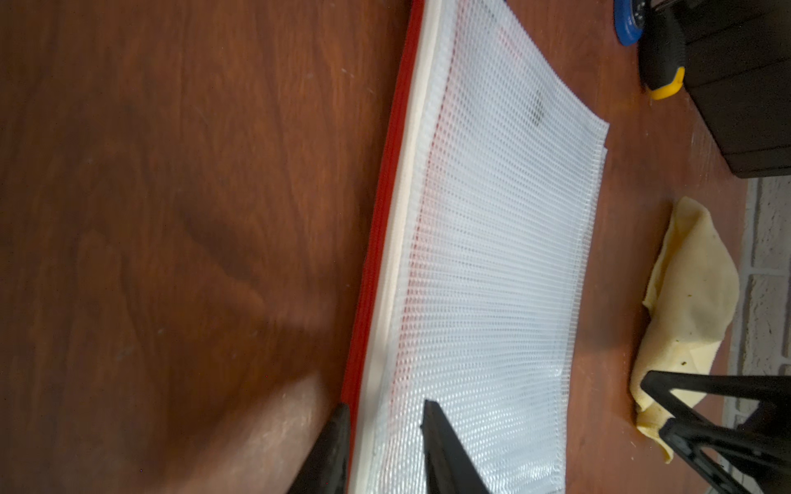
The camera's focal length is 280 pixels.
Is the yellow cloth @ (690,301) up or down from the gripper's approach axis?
down
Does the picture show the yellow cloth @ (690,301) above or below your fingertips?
above
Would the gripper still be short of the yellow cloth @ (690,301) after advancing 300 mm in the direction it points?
no
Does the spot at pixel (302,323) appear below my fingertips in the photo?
no
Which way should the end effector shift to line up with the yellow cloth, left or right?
right
